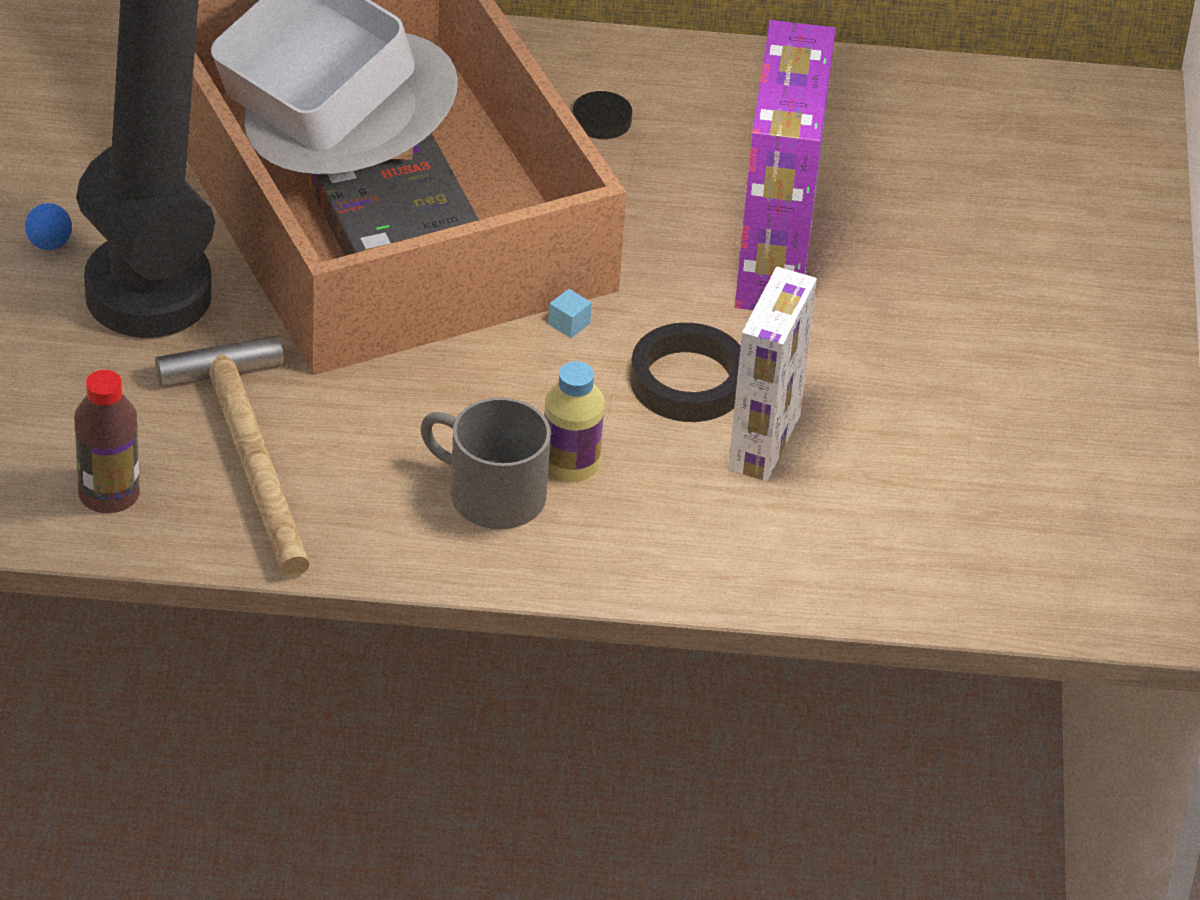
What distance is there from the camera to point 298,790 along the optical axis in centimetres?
446.5

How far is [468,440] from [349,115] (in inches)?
14.86

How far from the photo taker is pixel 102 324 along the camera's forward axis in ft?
11.983

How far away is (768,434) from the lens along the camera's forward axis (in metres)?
3.522

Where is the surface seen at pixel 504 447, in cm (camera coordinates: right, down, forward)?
(-8.3, -0.2, 354.6)

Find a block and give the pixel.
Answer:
(569, 313)

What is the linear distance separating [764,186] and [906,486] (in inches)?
11.61

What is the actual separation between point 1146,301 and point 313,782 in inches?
47.14

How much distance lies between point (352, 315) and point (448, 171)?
244 mm

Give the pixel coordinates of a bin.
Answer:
(313, 64)

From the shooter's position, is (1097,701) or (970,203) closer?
(970,203)

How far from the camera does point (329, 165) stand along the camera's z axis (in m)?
3.699

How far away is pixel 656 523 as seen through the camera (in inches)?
138.52

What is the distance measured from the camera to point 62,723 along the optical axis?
177.77 inches

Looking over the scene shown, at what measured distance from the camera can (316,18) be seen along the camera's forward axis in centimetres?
382.4

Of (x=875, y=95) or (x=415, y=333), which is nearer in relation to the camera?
(x=415, y=333)

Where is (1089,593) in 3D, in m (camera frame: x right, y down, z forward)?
(0.417, 0.122, 3.486)

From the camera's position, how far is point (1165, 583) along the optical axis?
3499 millimetres
